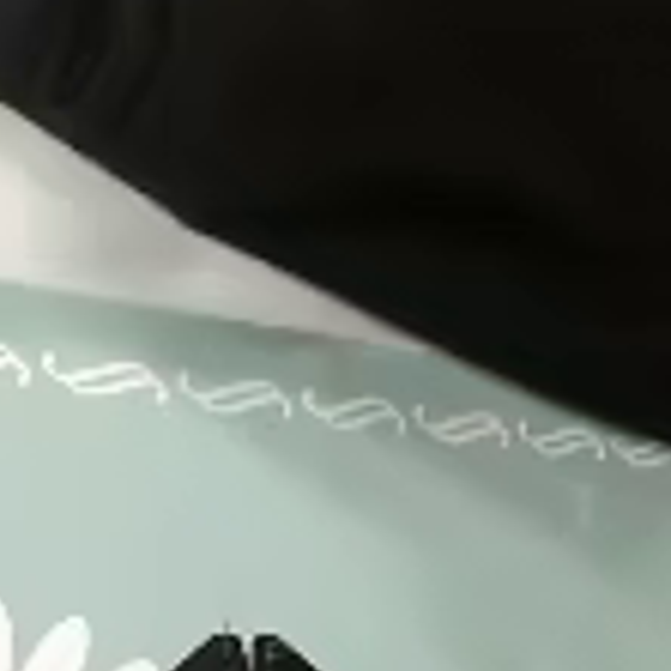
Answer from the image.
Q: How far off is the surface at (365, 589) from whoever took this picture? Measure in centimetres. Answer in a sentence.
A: The surface at (365, 589) lies at roughly 37.5 centimetres from the camera.
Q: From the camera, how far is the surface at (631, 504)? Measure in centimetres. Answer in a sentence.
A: In camera coordinates, the surface at (631, 504) has a depth of 42.6 centimetres.
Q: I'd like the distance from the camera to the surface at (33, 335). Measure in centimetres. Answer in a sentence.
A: Along the camera's viewing axis, the surface at (33, 335) is 32.9 centimetres out.
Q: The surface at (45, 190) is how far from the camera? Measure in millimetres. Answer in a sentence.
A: From where the picture was taken, the surface at (45, 190) is about 332 millimetres away.
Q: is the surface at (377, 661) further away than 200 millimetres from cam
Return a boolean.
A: true
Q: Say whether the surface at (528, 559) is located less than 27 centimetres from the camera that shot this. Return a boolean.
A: false
